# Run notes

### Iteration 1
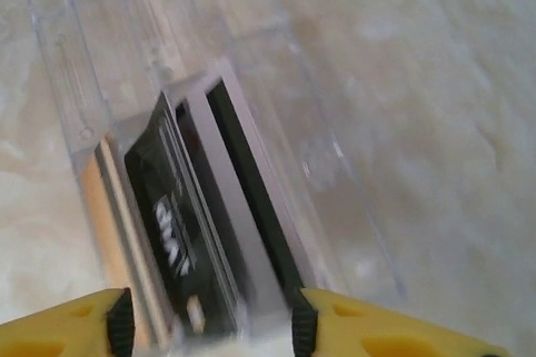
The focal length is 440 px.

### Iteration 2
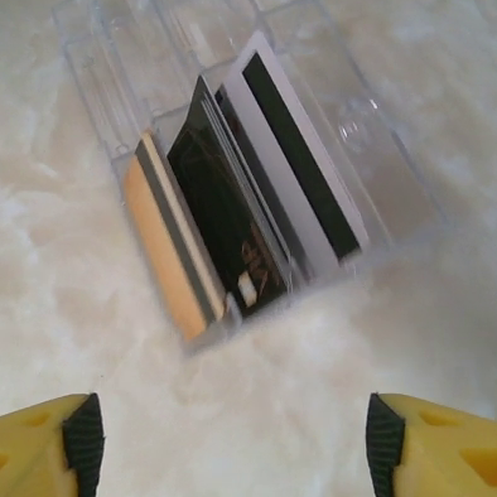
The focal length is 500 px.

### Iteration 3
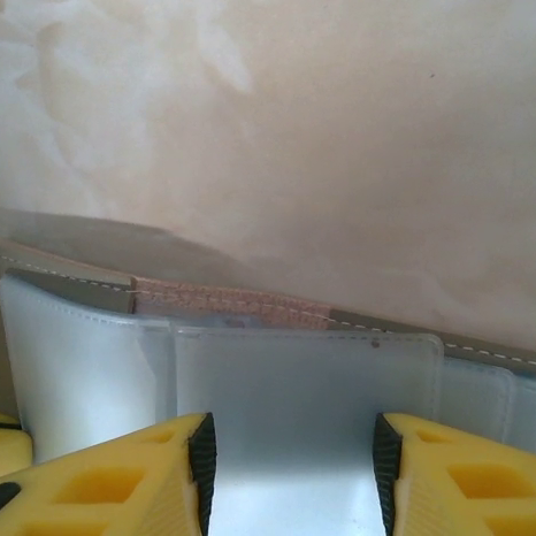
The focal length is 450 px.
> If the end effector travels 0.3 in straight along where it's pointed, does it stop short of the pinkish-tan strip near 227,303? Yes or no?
yes
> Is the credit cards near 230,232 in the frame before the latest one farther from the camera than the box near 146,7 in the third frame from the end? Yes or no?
no
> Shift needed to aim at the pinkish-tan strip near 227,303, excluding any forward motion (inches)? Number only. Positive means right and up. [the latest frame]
(-0.6, +0.8)
